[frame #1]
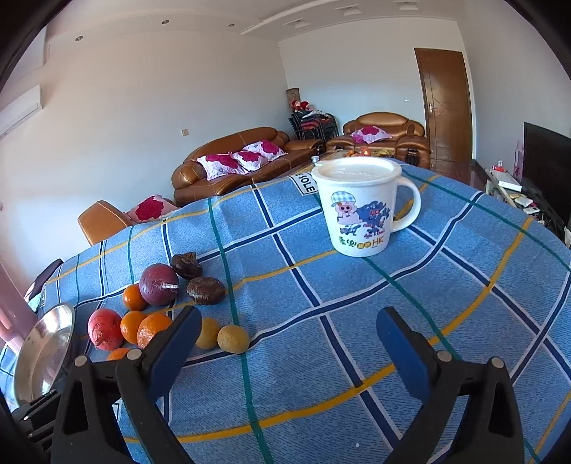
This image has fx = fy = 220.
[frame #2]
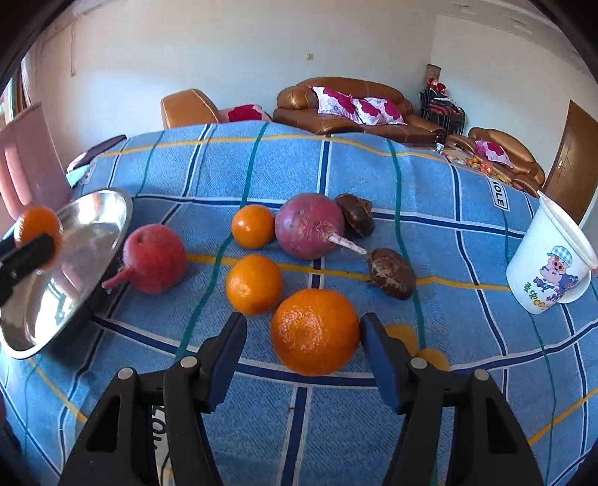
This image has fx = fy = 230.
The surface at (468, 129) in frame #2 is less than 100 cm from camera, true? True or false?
false
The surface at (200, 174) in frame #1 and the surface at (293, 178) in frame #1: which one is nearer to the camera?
Closer: the surface at (293, 178) in frame #1
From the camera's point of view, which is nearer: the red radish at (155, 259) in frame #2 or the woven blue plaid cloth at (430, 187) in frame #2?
Should be the red radish.
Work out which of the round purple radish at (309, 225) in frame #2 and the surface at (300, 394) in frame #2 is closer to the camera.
Going with the surface at (300, 394) in frame #2.
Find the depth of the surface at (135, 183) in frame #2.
Around 24.3 cm.
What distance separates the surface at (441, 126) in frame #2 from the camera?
Close to 259.0 cm.
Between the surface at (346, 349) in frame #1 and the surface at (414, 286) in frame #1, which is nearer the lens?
The surface at (346, 349) in frame #1 is nearer the lens.
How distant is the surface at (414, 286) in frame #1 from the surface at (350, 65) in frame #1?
About 432.8 cm apart.
